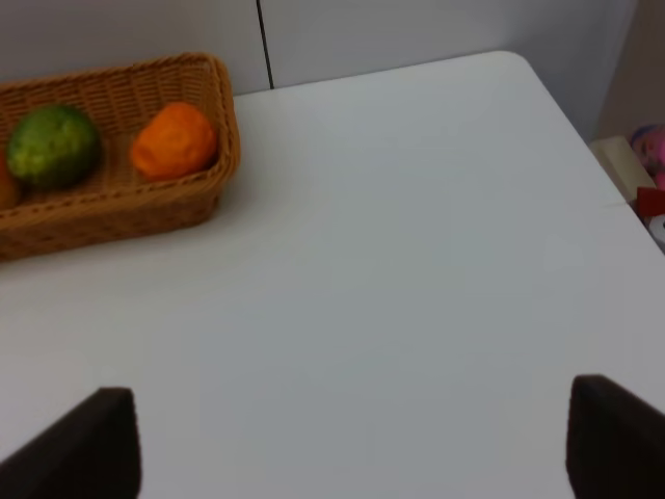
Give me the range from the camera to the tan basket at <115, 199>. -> 0.484 meters
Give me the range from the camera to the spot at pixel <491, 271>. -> 0.494 meters
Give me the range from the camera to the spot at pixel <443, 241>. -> 0.520 meters
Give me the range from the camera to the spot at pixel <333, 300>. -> 0.486 meters
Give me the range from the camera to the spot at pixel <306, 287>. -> 0.497 meters
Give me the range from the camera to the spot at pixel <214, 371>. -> 0.449 meters
